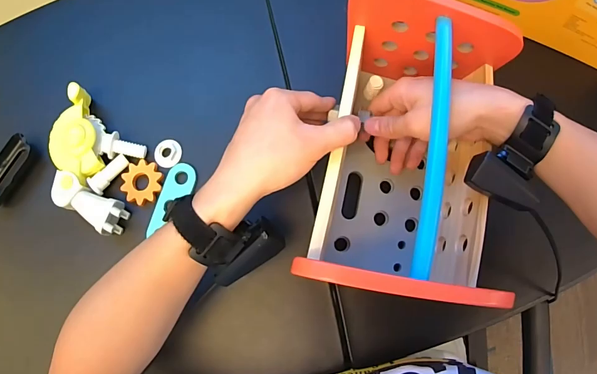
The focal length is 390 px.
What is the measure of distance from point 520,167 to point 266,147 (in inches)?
8.53

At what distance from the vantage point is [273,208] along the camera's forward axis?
415mm

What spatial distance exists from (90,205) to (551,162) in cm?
46.8

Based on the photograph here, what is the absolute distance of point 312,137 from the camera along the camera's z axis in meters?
0.299

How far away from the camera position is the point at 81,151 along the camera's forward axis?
0.410 meters

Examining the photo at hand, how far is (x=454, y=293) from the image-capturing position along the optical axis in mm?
244

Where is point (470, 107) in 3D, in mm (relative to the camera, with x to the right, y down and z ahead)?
(147, -63, 299)

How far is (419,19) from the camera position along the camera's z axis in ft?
1.053

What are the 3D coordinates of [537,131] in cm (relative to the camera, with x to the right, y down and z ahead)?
(19.6, -3.9, 26.8)

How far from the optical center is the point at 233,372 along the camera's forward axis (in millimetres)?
395

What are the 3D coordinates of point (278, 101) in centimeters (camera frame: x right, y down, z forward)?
(-1.6, -6.9, 31.0)

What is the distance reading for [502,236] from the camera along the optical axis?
414 millimetres

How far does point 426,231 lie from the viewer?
265 millimetres

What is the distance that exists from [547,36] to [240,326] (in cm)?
55.9

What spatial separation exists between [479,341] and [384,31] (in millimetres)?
541

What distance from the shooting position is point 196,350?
1.303 feet
